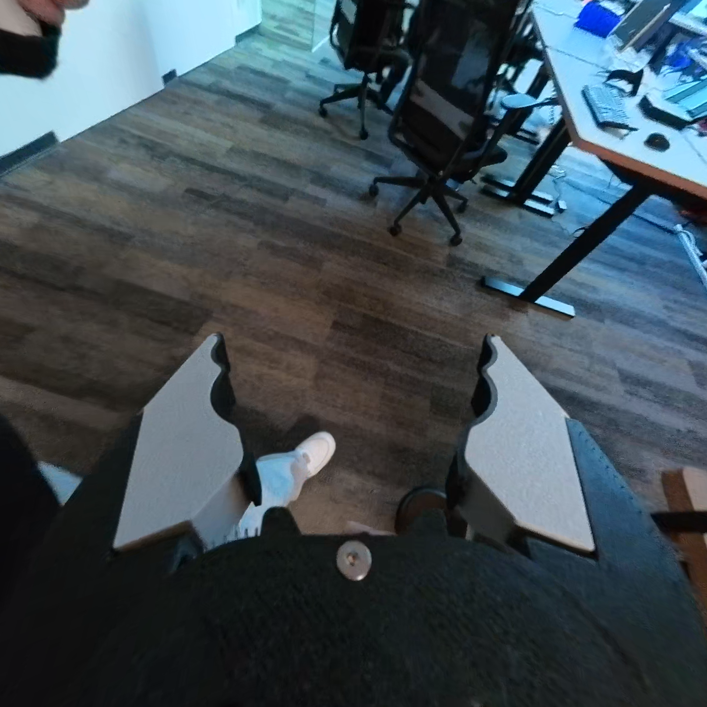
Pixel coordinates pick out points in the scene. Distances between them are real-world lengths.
<question>How long would a straight line from pixel column 365, row 77 to pixel column 598, row 396 be?</question>
<answer>Just about 2.65 meters.</answer>
<question>Tell me the distance from the viewpoint to pixel column 365, row 77.</question>
<answer>Around 2.22 meters.</answer>
<question>camera distance: pixel column 143, row 598 less than pixel column 572, row 55? Reply YES or NO.</question>
<answer>YES</answer>
